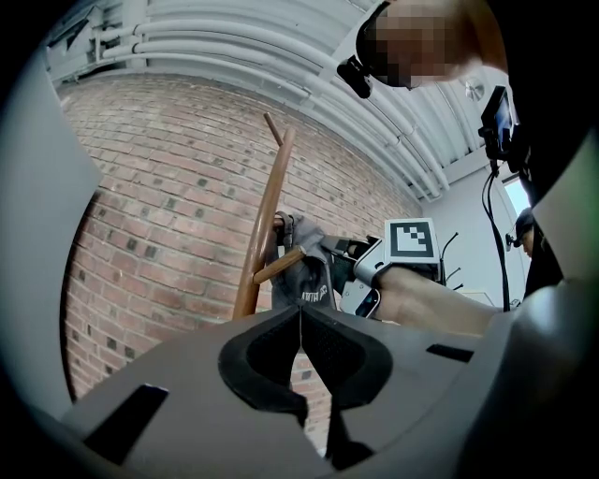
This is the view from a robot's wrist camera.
* **the point at (195, 163) vs the point at (283, 171) nearer:** The point at (283, 171).
* **measured depth of the point at (281, 128):** 72.0 cm.
* **the point at (393, 143)/the point at (192, 194) closer to camera:** The point at (192, 194).
* **nearer item, the point at (267, 131) vs the point at (316, 108):** The point at (267, 131).
